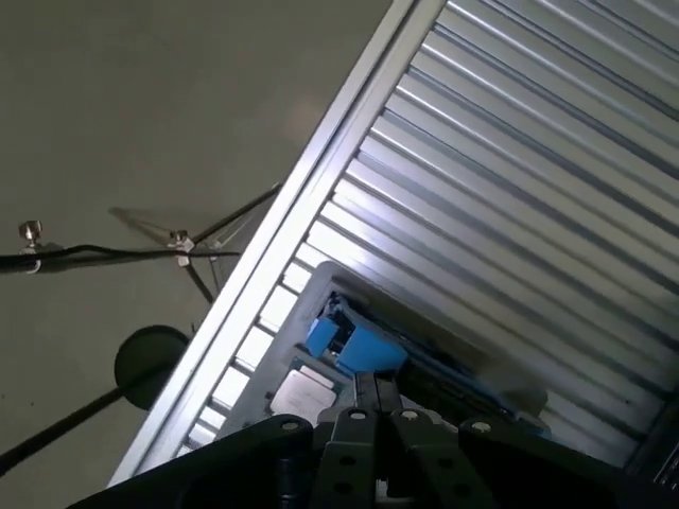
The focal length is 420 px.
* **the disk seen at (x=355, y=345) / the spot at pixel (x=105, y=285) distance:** 116.1 cm
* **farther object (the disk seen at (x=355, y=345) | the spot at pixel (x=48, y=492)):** the spot at pixel (x=48, y=492)
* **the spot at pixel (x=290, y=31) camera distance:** 114.5 cm
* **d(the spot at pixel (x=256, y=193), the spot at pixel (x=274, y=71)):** 33.9 cm
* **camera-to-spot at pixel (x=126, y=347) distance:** 109.7 cm
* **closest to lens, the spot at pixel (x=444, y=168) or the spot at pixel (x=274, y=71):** the spot at pixel (x=444, y=168)
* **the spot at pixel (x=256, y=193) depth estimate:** 114.2 cm
